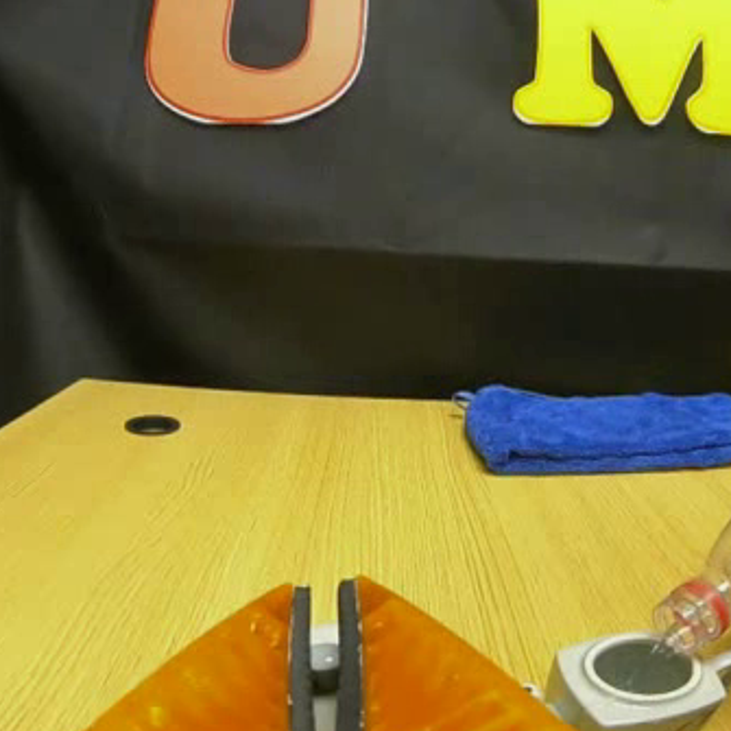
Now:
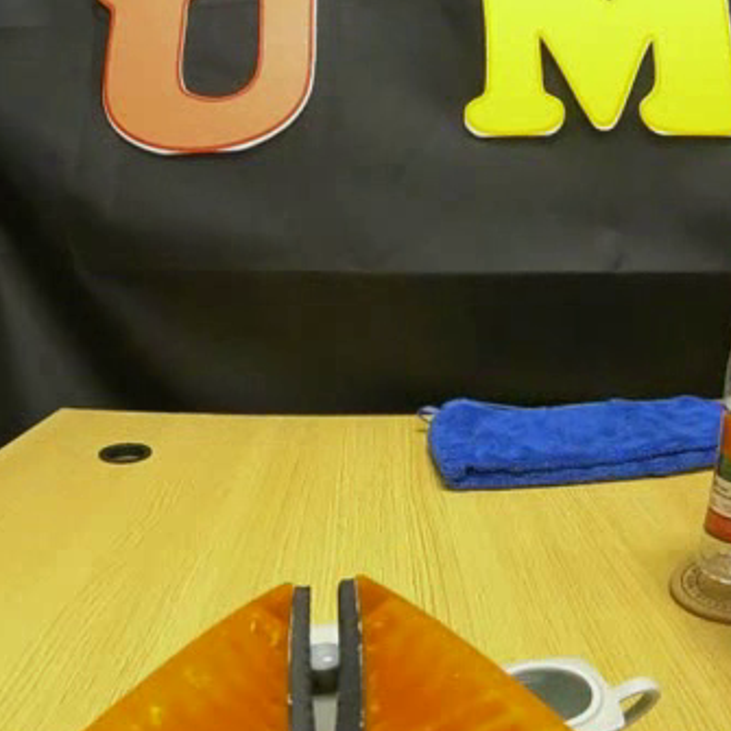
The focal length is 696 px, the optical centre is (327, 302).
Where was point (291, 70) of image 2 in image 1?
[340, 48]
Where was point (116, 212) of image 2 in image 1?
[153, 180]
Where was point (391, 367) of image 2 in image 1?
[427, 350]
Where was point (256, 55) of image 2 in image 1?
[305, 31]
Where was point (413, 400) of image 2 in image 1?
[447, 384]
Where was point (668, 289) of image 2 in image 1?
[707, 285]
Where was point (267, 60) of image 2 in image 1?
[316, 35]
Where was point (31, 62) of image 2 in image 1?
[72, 25]
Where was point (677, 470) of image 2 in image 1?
[716, 463]
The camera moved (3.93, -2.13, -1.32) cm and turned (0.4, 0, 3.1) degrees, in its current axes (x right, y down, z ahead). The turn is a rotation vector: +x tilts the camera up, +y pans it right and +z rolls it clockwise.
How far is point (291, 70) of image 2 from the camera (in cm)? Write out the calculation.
In image 1: (340, 48)
Lens distortion: too large to triangulate
Depth ≈ 77.1 cm
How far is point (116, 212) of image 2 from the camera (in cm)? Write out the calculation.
In image 1: (153, 180)
Lens distortion: too large to triangulate
Depth ≈ 80.5 cm
